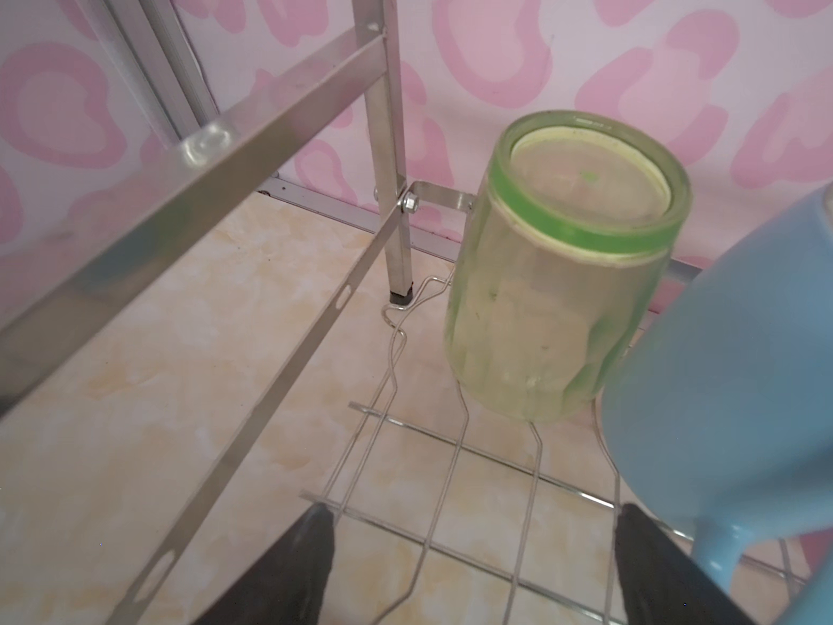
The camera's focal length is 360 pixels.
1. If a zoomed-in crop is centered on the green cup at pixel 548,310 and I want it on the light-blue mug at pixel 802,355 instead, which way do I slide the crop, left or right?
right
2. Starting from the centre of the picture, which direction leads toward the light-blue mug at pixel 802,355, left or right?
right
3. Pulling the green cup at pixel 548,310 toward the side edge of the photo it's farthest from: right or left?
left
